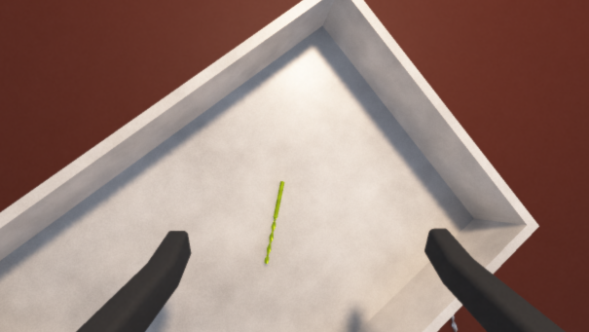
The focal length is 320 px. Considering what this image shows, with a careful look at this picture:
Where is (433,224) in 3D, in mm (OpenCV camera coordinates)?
(101, 43, 233)

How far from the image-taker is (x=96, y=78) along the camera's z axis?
0.685ft

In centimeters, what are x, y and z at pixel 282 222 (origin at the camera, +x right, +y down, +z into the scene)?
(-0.8, 3.8, 21.7)

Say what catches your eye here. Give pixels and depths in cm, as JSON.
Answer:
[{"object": "tray", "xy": [221, 187], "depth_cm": 21.3}]

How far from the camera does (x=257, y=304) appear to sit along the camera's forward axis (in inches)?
8.28

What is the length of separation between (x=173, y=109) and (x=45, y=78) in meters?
0.102

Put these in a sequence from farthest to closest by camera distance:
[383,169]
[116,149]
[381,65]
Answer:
[383,169] → [381,65] → [116,149]

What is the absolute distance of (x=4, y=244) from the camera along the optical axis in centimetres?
17.3

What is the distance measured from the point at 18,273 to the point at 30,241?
0.062ft

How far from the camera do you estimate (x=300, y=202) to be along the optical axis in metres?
0.220

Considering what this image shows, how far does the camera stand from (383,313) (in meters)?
0.216

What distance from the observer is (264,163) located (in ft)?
0.716

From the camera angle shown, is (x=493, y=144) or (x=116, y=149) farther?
(x=493, y=144)

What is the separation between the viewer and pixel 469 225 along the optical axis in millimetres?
235

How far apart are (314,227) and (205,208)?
0.074 m

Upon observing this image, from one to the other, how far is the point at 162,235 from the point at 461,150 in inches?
7.69

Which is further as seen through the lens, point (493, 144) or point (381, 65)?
point (493, 144)

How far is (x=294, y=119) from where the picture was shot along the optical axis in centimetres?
22.4
